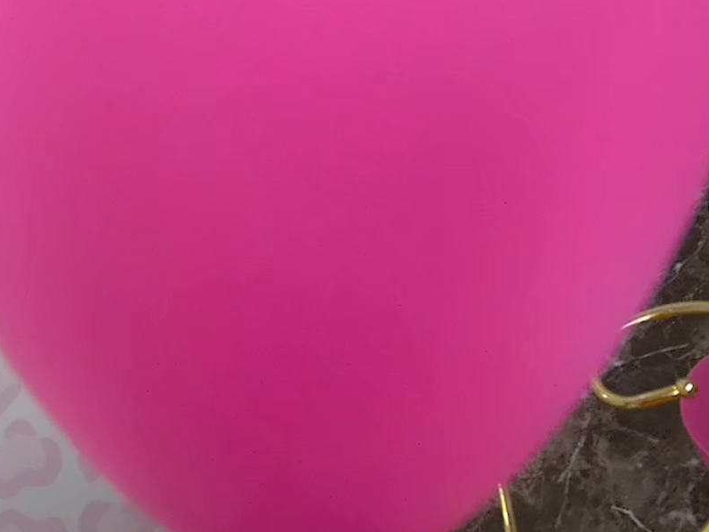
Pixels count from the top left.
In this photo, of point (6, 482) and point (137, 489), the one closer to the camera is point (137, 489).
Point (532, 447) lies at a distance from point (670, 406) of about 21.1 inches.
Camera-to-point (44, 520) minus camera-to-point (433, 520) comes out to 17.5 inches.
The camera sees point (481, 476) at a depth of 2.9 inches.
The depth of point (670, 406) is 21.4 inches.
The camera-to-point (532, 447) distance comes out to 3.0 inches.
